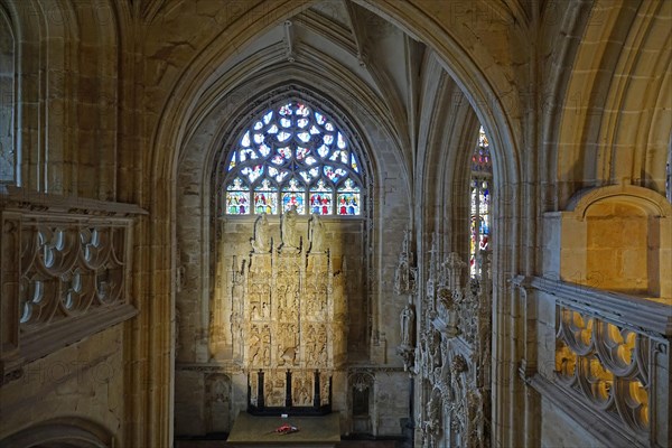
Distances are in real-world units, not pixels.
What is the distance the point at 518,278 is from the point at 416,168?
505 cm

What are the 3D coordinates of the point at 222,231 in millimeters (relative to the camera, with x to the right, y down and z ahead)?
(-2400, 154, 11953)

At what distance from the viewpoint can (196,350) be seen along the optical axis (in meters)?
11.6

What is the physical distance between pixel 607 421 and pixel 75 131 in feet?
15.5

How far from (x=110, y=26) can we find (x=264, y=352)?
7.81 metres

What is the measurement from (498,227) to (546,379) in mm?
1501

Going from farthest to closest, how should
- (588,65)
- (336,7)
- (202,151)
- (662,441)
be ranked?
(202,151)
(336,7)
(588,65)
(662,441)

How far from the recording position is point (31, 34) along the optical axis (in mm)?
4812

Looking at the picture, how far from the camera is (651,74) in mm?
4828

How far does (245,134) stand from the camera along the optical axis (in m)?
12.1

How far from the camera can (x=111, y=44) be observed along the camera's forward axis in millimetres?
5078

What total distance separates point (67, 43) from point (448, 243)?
6.29 m

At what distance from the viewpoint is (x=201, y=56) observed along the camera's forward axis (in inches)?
216

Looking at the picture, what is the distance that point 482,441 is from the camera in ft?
20.2

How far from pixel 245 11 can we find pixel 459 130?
4.29 meters

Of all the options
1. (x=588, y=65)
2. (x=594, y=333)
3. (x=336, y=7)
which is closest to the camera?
(x=594, y=333)

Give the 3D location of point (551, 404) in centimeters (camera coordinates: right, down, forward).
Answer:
(183, 154, 482)

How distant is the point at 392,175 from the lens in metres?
11.6

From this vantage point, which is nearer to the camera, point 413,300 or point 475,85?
point 475,85

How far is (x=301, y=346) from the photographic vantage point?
11461 mm

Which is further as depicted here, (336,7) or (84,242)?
(336,7)

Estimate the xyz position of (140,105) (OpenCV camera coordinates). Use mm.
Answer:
(-1840, -1113, 5332)

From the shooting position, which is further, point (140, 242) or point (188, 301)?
point (188, 301)
